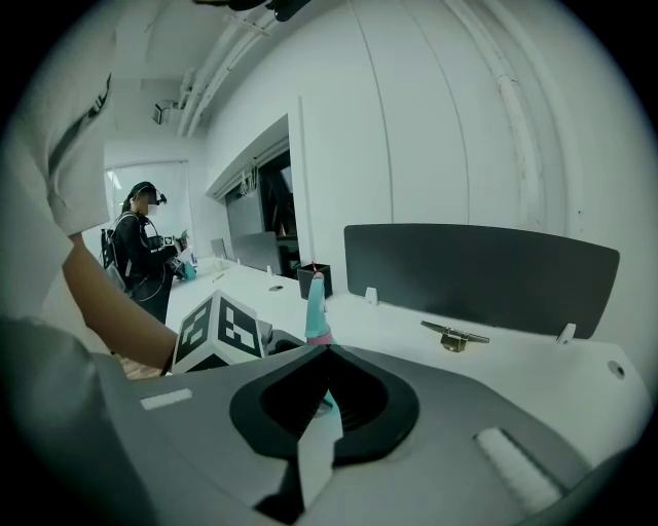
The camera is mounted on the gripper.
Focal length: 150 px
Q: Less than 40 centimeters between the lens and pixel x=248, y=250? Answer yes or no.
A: no
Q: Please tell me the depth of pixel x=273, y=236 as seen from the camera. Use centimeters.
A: Looks like 76.1 centimeters.
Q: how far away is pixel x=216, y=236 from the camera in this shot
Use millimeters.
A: Estimated at 2342 millimeters.
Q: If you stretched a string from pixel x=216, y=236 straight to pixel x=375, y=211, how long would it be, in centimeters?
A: roughly 277.2 centimeters
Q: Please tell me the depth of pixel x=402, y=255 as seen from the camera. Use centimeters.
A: I'd estimate 38.2 centimeters.
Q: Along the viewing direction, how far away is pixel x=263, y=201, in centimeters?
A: It's 154.6 centimeters away.
